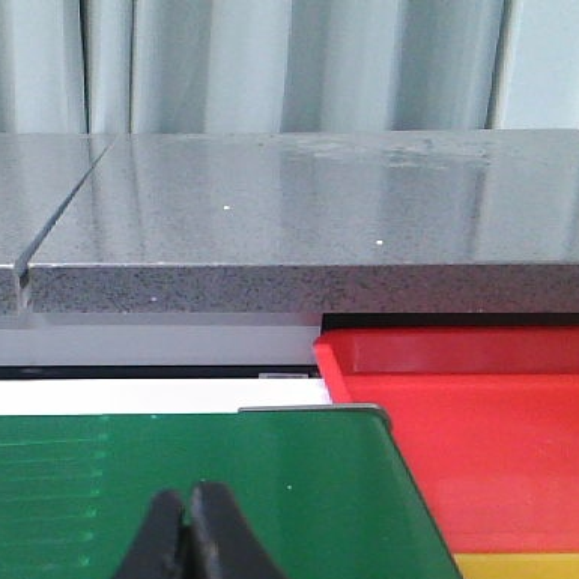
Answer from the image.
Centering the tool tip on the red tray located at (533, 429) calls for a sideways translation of 228 millimetres right.
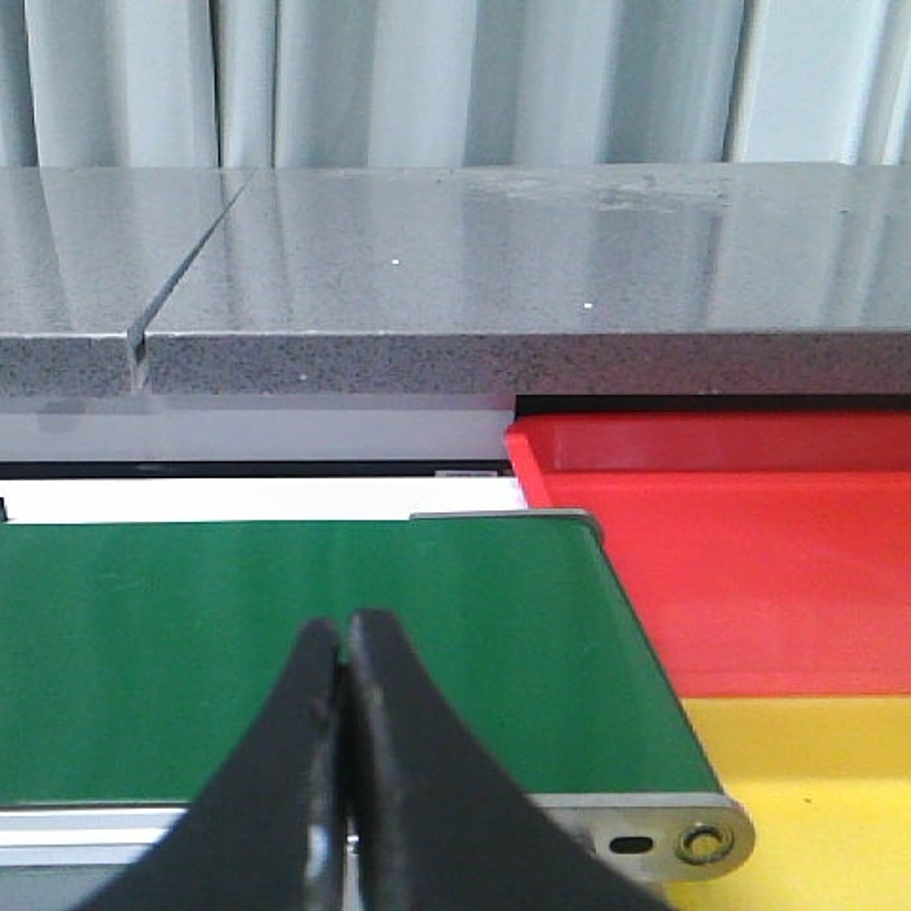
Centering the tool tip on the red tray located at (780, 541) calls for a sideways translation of 228 millimetres right.
